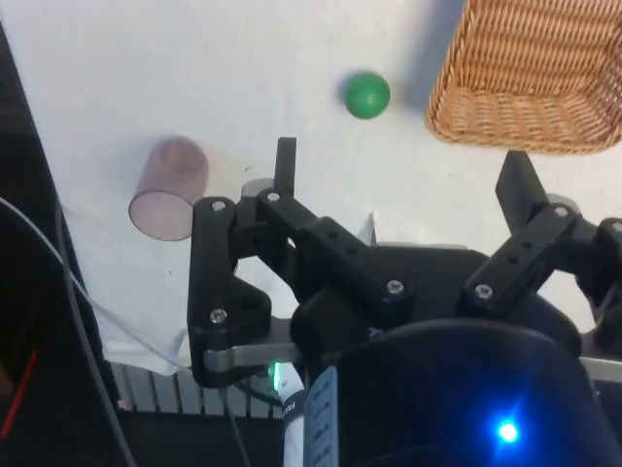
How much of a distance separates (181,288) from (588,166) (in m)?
0.530

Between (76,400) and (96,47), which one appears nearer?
(96,47)

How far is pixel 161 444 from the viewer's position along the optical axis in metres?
1.045

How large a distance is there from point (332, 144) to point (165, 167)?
177 millimetres

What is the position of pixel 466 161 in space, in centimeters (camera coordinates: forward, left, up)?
(64.9, -16.9, 8.9)

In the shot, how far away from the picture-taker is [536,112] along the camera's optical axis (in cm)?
57.5

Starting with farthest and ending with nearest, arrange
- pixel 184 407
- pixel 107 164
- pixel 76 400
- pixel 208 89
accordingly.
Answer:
pixel 76 400 → pixel 184 407 → pixel 107 164 → pixel 208 89

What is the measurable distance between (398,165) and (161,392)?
1.973 ft

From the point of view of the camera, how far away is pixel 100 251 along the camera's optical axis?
76.6 cm

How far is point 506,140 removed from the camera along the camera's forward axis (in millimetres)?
552

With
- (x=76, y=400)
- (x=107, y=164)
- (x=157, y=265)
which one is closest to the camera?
(x=107, y=164)

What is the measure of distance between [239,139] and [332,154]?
0.334 feet

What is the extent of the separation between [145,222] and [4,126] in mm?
888

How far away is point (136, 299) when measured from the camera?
0.834 metres

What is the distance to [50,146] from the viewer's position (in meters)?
0.646

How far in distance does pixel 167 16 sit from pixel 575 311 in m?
0.650

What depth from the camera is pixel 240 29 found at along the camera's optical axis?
21.50 inches

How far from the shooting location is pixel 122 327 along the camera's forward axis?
2.897 ft

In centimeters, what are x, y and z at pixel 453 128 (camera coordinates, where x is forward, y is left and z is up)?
(54.1, -12.8, 10.5)

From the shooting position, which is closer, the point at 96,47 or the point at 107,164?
the point at 96,47

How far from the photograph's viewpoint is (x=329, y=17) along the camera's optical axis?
53.6cm

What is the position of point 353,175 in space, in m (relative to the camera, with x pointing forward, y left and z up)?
(0.666, -0.046, 0.077)

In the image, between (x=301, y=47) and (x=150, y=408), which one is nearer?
(x=301, y=47)
